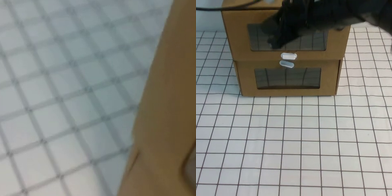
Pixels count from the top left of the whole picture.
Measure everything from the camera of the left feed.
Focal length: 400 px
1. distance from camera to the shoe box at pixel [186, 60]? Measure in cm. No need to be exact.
Roughly 20 centimeters.
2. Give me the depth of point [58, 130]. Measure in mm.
Roughly 472 millimeters.
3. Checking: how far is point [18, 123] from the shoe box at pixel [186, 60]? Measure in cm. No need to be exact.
Roughly 31 centimeters.
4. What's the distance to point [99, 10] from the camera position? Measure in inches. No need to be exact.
Roughly 25 inches.
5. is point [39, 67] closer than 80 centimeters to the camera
Yep.
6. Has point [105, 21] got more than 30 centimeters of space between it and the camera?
Yep.
